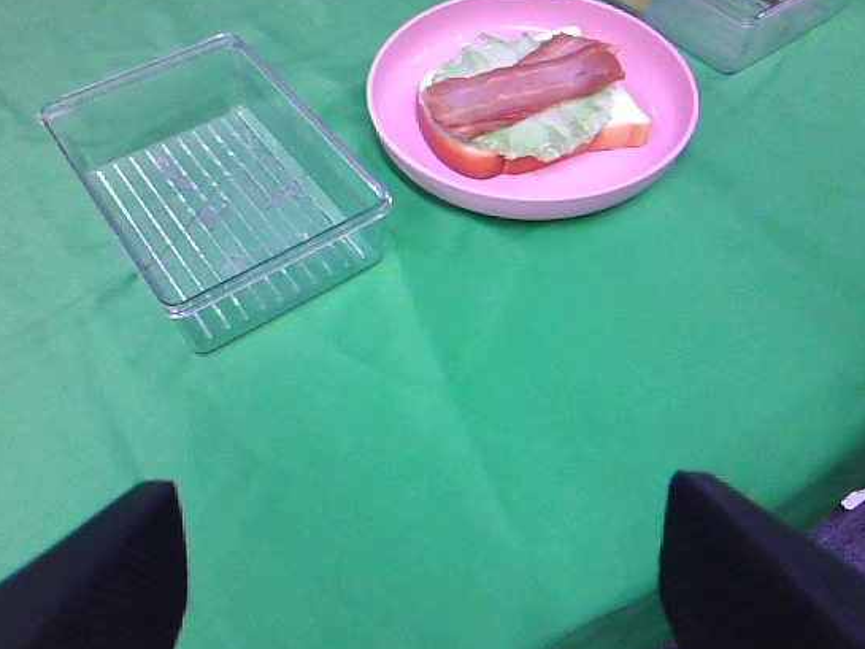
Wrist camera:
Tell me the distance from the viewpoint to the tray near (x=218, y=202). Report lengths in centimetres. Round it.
49

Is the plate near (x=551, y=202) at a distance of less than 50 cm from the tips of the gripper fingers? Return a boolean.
true

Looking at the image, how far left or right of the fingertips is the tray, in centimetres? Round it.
left: 12

